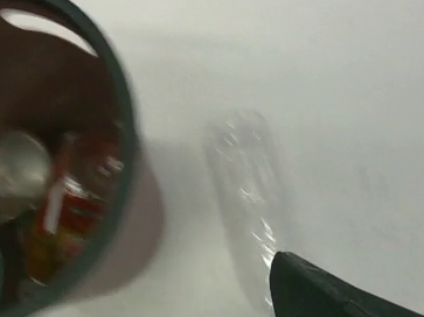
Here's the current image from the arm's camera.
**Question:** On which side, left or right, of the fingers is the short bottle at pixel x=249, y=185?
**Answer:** The short bottle at pixel x=249, y=185? right.

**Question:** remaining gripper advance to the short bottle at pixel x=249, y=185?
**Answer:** 215 mm forward.

